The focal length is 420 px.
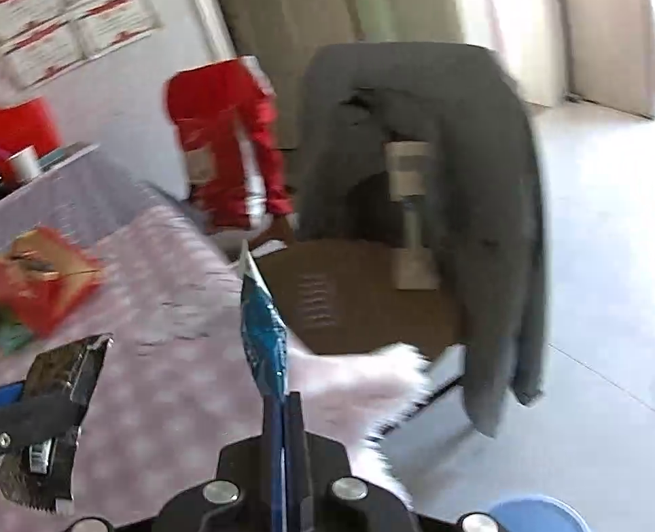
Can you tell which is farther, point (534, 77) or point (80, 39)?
point (534, 77)

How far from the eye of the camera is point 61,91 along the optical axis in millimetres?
1116

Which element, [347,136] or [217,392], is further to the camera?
[347,136]

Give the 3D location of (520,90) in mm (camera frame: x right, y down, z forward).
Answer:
(242, -218, 446)

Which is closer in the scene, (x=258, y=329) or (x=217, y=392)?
(x=258, y=329)

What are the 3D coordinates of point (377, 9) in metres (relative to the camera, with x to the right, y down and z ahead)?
(0.289, -1.297, 1.826)

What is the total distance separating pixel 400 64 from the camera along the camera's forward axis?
0.613 meters

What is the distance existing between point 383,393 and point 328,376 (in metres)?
0.051

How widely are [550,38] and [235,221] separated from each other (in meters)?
2.704

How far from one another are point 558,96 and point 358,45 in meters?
2.708

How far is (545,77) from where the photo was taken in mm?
2491

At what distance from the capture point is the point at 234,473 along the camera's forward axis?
0.269ft

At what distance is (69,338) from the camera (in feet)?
0.924

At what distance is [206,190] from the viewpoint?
3.438ft

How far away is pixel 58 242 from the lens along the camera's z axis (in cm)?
32.3

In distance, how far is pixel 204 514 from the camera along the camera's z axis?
0.063m

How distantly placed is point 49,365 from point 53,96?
137.6cm

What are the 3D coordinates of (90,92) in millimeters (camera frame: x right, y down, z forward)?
(-788, -625, 1186)

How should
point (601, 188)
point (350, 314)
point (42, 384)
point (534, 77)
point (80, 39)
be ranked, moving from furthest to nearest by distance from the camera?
point (534, 77), point (601, 188), point (80, 39), point (350, 314), point (42, 384)

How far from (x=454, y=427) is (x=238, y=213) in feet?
2.407

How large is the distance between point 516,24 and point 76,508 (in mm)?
3220

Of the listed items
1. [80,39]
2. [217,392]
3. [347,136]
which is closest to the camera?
[217,392]

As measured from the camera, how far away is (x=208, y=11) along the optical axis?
52.63 inches
